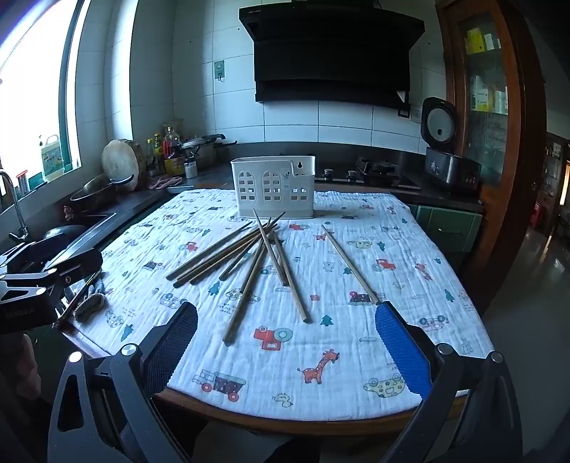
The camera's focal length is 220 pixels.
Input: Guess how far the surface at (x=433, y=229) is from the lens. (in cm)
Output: 81.0 centimetres
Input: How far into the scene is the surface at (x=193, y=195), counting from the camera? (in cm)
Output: 73.9 centimetres
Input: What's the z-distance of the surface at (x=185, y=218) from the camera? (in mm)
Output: 566 millimetres
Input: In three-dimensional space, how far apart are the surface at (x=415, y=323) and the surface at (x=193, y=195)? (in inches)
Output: 30.0 inches
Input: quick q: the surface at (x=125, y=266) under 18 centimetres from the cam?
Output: no
